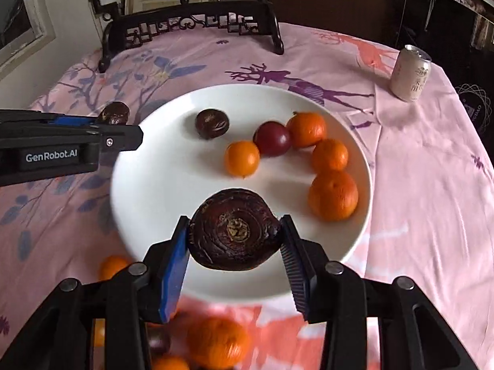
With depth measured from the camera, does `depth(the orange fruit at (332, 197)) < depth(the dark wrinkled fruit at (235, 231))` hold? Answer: No
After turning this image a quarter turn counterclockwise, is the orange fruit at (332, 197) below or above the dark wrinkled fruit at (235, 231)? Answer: Above
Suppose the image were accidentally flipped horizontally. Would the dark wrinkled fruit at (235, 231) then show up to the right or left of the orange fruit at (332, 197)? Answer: Right
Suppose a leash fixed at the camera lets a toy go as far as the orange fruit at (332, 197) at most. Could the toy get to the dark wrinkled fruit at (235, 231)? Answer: Yes
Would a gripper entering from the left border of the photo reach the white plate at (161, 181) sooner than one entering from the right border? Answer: Yes
